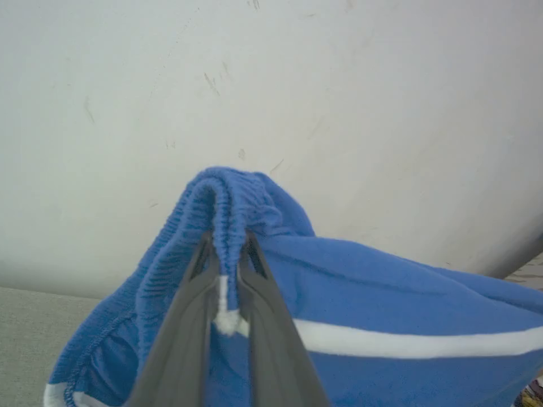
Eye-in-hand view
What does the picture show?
A gripper's dark fingers are pinching a piece of blue fabric with white stripes in front of a pale, scuffed surface.
What's the camera depth reading for the spot at pixel <323, 66>?
14.5 in
whether the point at <159, 113> is farther from the viewer than the spot at pixel <496, 255>
no
Distance of the spot at pixel <514, 215> from the lens?
28.9 in
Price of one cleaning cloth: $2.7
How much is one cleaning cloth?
$2.7 per cloth
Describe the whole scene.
Two dark gripper fingers hold up a blue cloth with white bands, which drapes down to both sides. Behind it is a pale surface with small scratches and scuffs, and a greyish area lies at the lower left. A bit of something multicoloured shows at the lower right edge.
Which is the more distant of the spot at pixel <395, 168> and the spot at pixel <120, 94>?
the spot at pixel <395, 168>
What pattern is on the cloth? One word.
Striped
